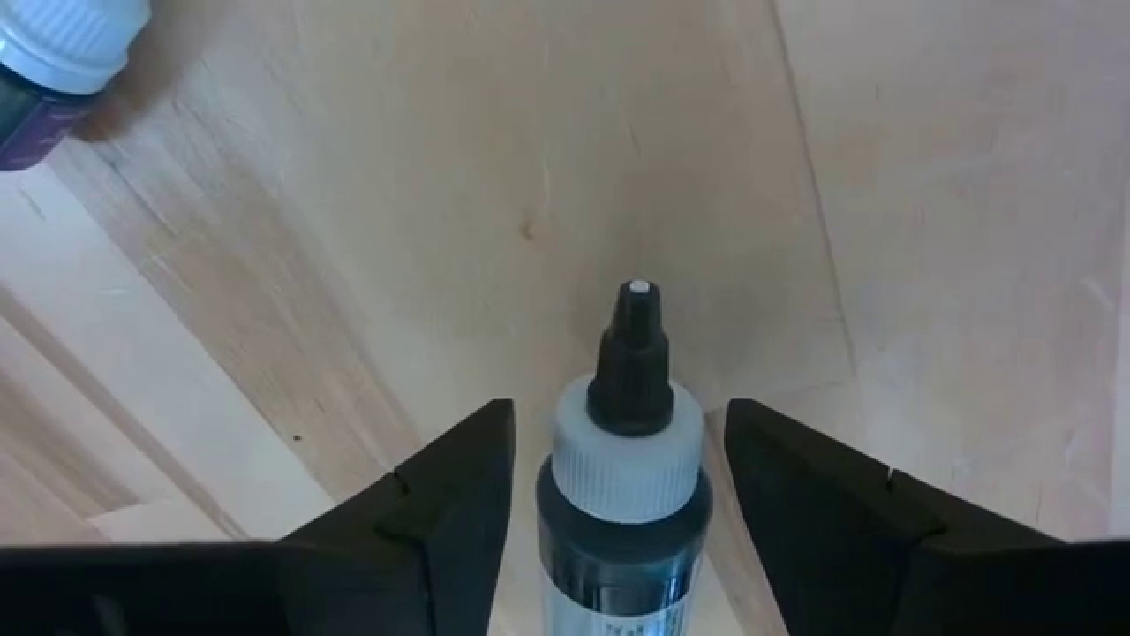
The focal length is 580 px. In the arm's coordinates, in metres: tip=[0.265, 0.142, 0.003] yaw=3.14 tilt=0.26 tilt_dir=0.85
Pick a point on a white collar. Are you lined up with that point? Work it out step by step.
White collar: at (622, 463)
Spot straight below the gripper: (622, 419)
Error right in the image ≈ 0.002 m
Error up in the image ≈ 0.010 m, after correcting for the viewing angle (in raw pixels, the point is below the landing spot)
Image right, in the arm's axes = (cos(yaw), sin(yaw)) = (cos(3.14), sin(3.14)) = (-1.000, 0.002)
Image up, in the arm's axes = (-sin(yaw), cos(yaw)) = (-0.002, -1.000)
Move = error right * image right + error up * image up = 0.002 * (-1.000, 0.002) + 0.010 * (-0.002, -1.000) = (-0.002, -0.010) m
New position = tip + move = (0.265, 0.142) + (-0.002, -0.010) = (0.263, 0.132) m
Length of the move = sqrt((-0.002)^2 + (-0.010)^2) = 0.010 m
Lined up (within 0.02 m)? 0.010 < 0.02, so yes
